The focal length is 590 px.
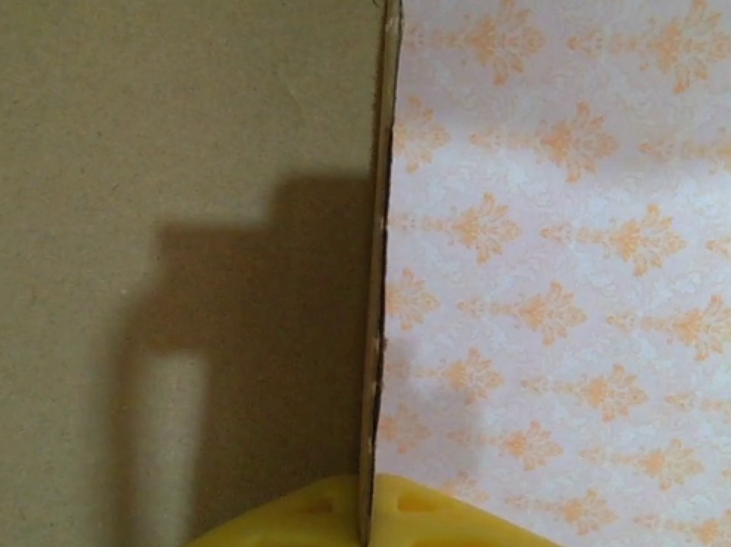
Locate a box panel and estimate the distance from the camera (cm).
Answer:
(124,228), 11.5 cm

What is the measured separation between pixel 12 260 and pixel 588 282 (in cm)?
43.9

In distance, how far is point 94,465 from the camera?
0.114 metres

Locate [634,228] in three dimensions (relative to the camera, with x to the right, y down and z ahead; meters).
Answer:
(0.208, -0.035, 0.449)

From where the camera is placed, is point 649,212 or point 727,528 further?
point 727,528

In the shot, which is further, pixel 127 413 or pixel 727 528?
pixel 727 528

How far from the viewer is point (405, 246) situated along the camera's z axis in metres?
0.494

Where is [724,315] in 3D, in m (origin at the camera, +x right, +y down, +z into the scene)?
(0.286, 0.033, 0.461)

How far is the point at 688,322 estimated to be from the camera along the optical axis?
1.541 ft

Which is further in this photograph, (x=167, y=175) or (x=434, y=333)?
(x=434, y=333)

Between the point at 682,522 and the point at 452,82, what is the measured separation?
46.3 cm

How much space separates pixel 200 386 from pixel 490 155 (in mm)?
377

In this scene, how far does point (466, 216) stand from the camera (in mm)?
473

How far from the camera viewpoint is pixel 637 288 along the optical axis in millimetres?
467

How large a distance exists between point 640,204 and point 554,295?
0.321 ft

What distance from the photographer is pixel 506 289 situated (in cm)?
49.2

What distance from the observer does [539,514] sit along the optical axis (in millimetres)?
580

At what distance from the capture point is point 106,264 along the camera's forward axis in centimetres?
11.5
